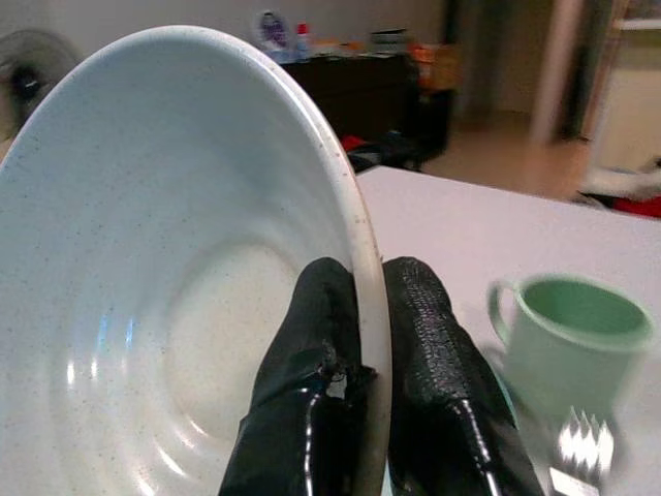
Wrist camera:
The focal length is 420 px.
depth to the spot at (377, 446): 63 millimetres
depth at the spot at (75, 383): 148 millimetres
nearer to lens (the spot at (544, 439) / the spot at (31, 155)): the spot at (31, 155)
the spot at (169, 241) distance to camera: 144 millimetres
